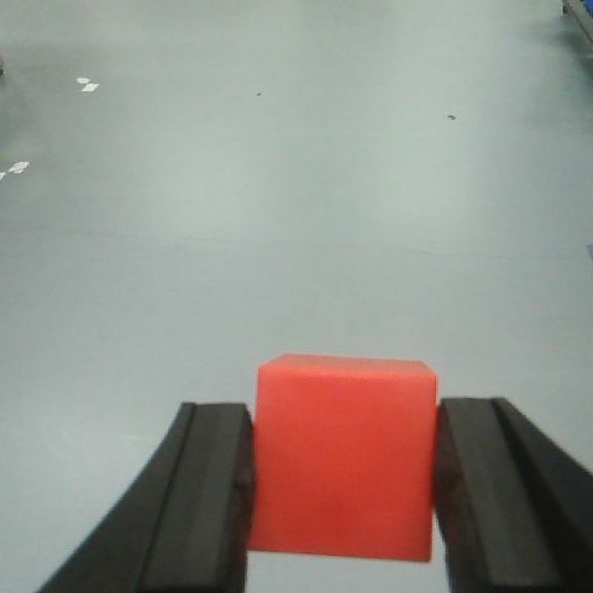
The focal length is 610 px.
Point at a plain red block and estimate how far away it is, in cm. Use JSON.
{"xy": [344, 425], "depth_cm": 11.3}
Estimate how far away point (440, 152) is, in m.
1.964
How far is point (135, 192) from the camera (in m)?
1.896
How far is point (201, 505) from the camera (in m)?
0.088
